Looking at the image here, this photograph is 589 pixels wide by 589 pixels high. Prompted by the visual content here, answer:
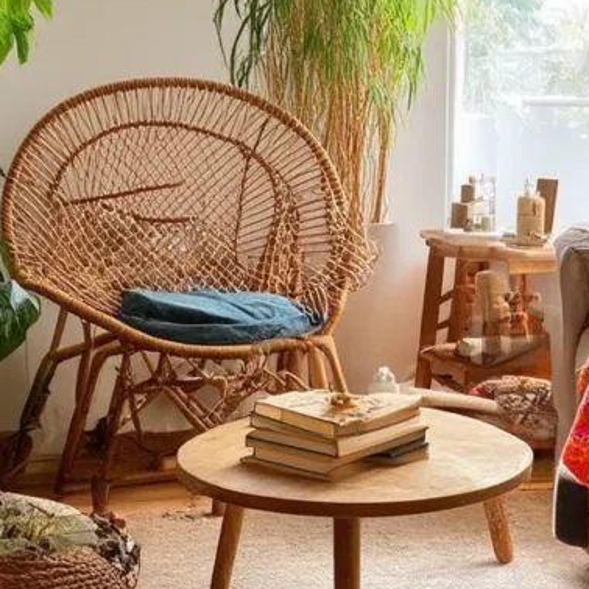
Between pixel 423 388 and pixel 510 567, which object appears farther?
pixel 423 388

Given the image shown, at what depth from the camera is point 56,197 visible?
3.63 metres

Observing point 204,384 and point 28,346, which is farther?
point 28,346

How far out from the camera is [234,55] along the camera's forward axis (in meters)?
3.80

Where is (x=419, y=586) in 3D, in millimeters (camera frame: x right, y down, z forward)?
(241, 561, 2943)

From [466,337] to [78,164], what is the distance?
3.76 feet

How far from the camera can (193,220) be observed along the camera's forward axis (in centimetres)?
383

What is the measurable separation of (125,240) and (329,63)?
0.65 metres

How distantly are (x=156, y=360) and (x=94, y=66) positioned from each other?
789mm

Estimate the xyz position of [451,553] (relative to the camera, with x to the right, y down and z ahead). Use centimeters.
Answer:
(32, 53, 315)

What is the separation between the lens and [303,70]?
12.4ft

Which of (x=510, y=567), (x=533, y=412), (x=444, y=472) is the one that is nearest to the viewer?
(x=444, y=472)

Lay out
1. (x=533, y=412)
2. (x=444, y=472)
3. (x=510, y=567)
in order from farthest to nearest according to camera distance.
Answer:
(x=533, y=412)
(x=510, y=567)
(x=444, y=472)

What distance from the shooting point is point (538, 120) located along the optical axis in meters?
4.34

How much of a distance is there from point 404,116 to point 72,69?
91 cm

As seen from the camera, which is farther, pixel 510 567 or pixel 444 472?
pixel 510 567

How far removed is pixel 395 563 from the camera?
308 centimetres

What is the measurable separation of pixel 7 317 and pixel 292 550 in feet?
2.83

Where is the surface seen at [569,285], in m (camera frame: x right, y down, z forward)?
(0.57, -0.02, 3.13)

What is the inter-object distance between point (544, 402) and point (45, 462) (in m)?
1.28

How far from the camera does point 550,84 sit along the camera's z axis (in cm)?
433

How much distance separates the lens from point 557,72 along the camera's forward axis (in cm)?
432

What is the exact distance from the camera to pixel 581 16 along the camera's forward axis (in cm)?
431
